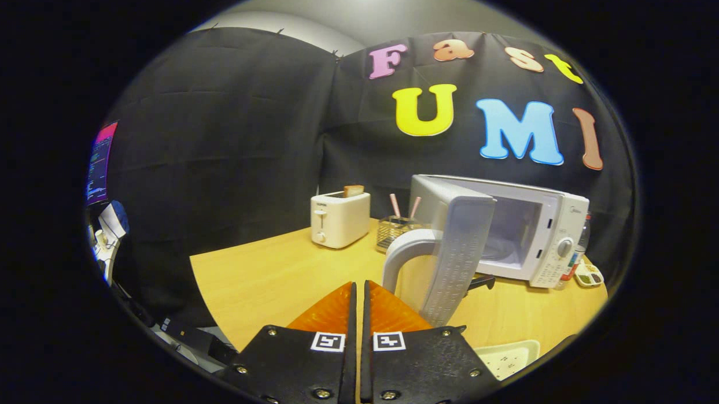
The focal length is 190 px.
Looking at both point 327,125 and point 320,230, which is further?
point 327,125

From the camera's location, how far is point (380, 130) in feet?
2.746

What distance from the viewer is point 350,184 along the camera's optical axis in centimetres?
97.3

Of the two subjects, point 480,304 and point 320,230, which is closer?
point 480,304

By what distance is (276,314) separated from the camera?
24.0 centimetres

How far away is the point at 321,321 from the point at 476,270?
0.387m

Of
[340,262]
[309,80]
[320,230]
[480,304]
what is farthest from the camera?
[309,80]

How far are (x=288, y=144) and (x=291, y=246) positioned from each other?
63.9cm

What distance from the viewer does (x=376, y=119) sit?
84.2 centimetres

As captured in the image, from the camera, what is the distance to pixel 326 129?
104.1cm

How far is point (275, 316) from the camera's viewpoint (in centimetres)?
23.3

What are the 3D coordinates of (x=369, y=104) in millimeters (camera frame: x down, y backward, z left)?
(-577, -860, -47)

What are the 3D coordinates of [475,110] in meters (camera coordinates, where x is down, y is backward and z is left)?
(-0.418, -0.555, -0.450)

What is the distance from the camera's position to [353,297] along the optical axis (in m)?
0.113

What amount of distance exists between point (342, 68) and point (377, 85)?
0.391 meters

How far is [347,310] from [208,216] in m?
0.861

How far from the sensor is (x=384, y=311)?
95 mm

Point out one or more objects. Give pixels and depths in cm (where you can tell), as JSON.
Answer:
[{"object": "white plate", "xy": [512, 356]}, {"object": "wire basket", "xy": [396, 232]}, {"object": "curved handle", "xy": [401, 254]}, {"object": "white toaster", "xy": [339, 219], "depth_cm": 50.1}, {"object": "lit screen", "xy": [99, 163]}, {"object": "wooden table", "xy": [277, 277], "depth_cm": 35.7}]
